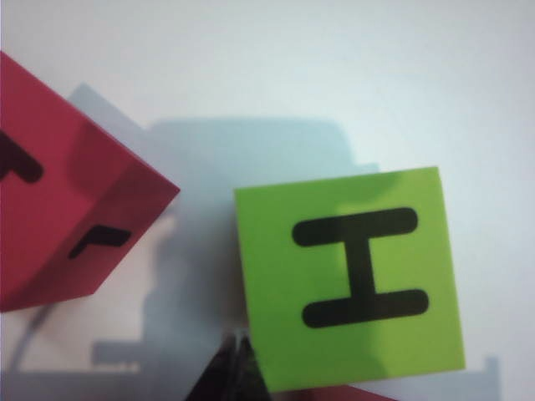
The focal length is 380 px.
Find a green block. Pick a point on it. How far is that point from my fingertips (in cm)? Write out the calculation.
Where the fingertips would meet: at (236, 347), depth ≈ 9.6 cm
Green block: at (351, 276), depth ≈ 9.5 cm
Forward = object depth - fingertip depth = 9.5 - 9.6 = -0.1 cm
Right of the fingertips ≈ 2.9 cm
Down from the fingertips ≈ -1.8 cm
Total distance = sqrt(forward^2 + right^2 + down^2) = sqrt((-0.1)^2 + 2.9^2 + (-1.8)^2) = 3.4 cm
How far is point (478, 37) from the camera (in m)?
0.159
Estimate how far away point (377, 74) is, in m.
0.156
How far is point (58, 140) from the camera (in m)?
0.099
